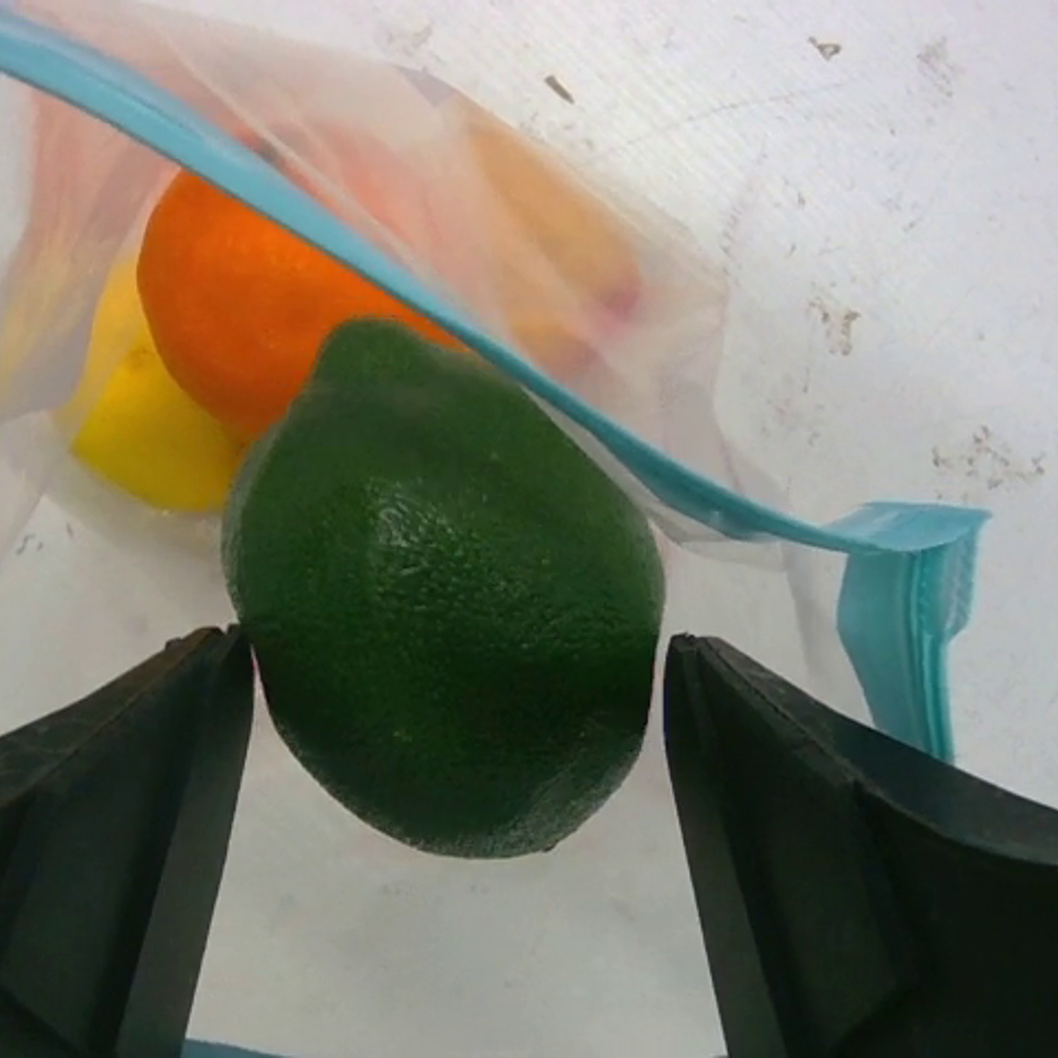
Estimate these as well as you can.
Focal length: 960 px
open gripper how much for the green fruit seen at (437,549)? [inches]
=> 2.8 inches.
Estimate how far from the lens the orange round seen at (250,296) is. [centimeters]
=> 19.3 centimeters.
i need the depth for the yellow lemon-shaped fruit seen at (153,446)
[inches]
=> 10.4 inches.
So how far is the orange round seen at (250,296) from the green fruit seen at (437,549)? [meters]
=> 0.095 meters.
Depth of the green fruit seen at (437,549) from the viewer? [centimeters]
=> 12.3 centimeters.
